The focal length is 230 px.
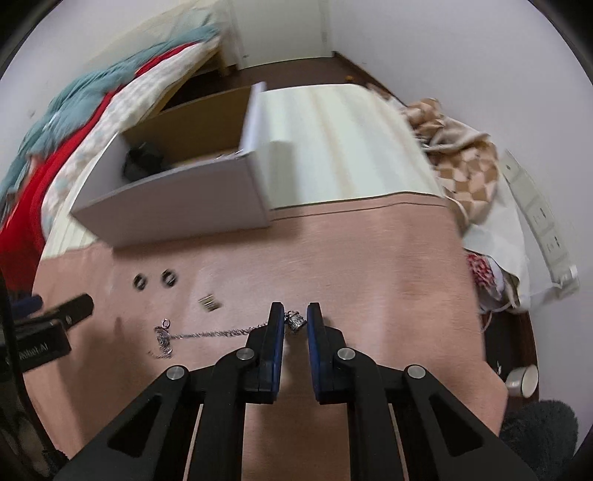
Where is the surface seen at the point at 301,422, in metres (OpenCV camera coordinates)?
(0.003, 0.100, 0.106)

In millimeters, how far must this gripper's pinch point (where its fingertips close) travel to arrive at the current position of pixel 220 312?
53

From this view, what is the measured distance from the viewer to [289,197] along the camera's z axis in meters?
0.183

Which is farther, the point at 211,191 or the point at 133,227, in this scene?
the point at 133,227

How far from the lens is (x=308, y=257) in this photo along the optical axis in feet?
0.512

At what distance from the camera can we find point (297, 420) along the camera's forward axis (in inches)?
4.21

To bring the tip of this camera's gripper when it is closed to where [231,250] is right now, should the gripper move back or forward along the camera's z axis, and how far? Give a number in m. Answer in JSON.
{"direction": "forward", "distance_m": 0.036}

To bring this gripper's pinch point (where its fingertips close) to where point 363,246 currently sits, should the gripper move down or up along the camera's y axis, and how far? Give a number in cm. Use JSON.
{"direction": "up", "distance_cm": 4.0}

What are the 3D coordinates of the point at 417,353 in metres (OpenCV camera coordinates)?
(0.076, 0.064, 0.117)

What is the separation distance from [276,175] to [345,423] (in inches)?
7.83

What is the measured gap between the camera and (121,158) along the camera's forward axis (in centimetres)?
18.6

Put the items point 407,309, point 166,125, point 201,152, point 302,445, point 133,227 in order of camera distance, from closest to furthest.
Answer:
point 302,445
point 407,309
point 133,227
point 166,125
point 201,152

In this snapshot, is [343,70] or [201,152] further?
[343,70]

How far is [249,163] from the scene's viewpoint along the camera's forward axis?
11.5cm

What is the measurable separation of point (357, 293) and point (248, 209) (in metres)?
0.091

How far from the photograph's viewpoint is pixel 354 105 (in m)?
0.245

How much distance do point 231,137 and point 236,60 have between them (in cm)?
219.0

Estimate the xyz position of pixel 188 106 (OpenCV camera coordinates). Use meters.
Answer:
(-0.104, -0.143, 0.172)

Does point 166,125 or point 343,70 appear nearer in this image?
point 166,125

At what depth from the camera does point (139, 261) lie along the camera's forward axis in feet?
0.559

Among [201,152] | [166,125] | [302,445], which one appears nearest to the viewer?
[302,445]

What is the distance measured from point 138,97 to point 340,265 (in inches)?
30.99

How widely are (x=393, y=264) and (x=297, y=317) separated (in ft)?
0.243

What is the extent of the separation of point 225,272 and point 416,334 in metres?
0.136

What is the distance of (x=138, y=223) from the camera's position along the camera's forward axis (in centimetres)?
15.0

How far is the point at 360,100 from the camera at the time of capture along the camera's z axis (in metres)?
0.251

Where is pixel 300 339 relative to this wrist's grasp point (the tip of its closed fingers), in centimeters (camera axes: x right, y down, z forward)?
(0.2, 1.7, 0.2)
